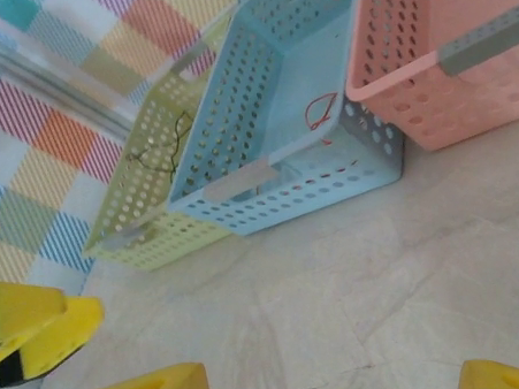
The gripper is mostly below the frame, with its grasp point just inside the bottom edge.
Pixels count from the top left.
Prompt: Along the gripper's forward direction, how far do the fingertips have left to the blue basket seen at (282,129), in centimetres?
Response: 41.7

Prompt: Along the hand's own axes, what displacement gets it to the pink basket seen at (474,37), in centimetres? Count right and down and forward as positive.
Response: +7.2, -5.3, +17.2

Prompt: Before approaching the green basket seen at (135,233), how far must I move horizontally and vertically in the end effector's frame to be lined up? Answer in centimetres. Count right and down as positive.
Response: -19.5, +14.6

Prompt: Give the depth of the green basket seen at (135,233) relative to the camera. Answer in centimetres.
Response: 45.6

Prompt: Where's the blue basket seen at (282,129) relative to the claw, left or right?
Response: left

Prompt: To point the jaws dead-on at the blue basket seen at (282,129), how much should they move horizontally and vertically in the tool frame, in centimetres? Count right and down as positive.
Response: -5.0, +6.3

